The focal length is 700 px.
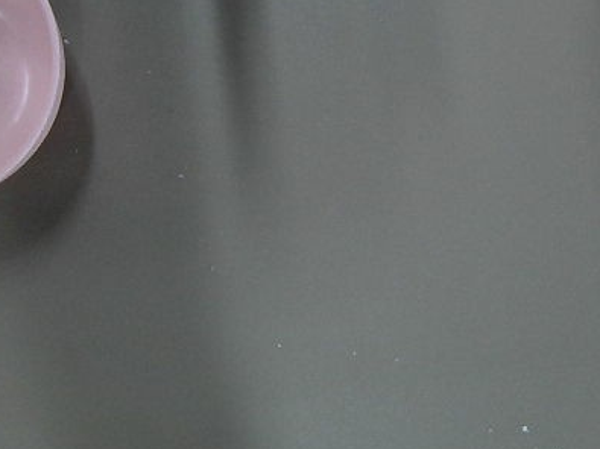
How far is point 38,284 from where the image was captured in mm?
370

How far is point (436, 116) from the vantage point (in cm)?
36.8

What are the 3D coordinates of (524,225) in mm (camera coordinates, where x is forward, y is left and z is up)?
(370, -119, 0)

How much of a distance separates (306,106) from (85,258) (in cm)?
13.9

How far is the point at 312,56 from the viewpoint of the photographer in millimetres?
367

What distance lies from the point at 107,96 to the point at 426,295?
0.648 feet

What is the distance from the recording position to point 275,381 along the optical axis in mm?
372

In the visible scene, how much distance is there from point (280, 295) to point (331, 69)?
0.122m

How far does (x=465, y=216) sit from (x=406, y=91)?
2.88 inches

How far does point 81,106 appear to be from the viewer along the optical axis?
14.52 inches

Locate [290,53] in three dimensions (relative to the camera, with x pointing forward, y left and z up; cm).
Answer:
(36.7, 0.5, 9.0)

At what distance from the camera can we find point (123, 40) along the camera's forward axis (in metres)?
0.368

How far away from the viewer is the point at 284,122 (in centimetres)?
36.8

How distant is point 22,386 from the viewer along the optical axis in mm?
371

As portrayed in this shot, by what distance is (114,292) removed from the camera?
0.370m

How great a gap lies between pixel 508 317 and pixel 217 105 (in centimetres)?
19.0

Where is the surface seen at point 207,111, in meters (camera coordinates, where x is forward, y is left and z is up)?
(0.368, 0.049, 0.060)

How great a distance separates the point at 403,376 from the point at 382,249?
68mm
